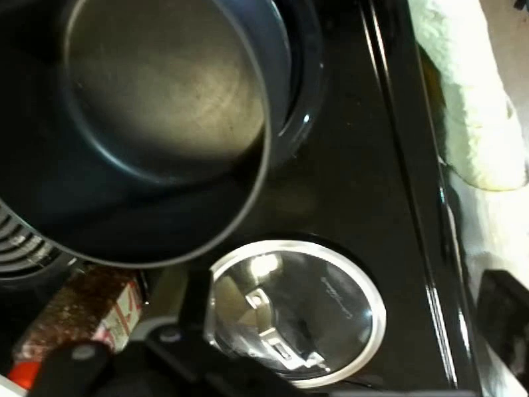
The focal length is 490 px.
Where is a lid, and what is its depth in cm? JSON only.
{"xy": [304, 310], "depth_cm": 45.0}
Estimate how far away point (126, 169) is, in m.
0.388
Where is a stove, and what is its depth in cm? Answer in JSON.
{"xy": [349, 186], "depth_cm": 38.4}
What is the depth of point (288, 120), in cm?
35.8
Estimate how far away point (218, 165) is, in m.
0.371
